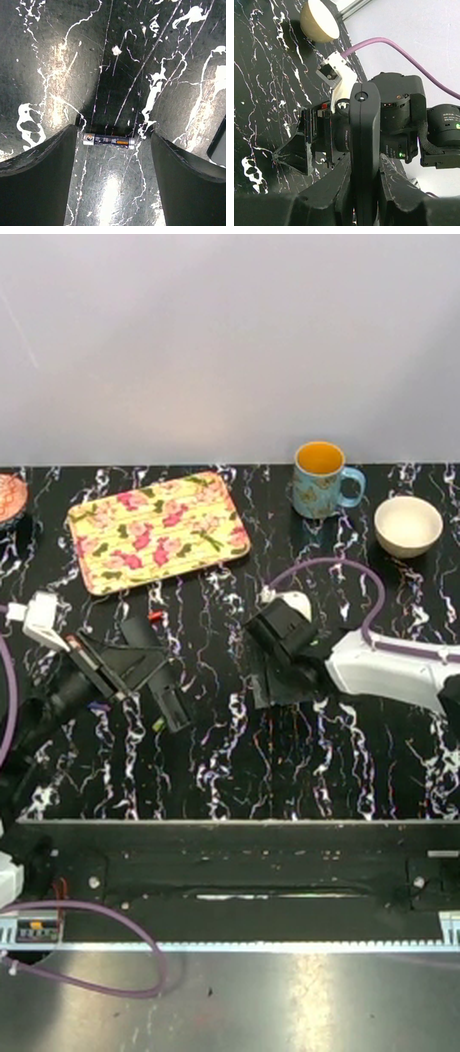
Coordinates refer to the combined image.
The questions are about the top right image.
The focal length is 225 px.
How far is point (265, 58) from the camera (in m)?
0.43
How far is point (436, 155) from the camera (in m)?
0.27
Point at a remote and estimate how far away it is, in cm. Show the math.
Pixel: (365, 121)
Opposite edges: (351, 173), (377, 173)
Size in pixels = 377 − 351 = 26 px
Physical size ≈ 1.1 cm
Depth = focal length × physical size ÷ size in pixels = 225 × 1.1 ÷ 26 = 9.5 cm
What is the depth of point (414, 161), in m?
0.89
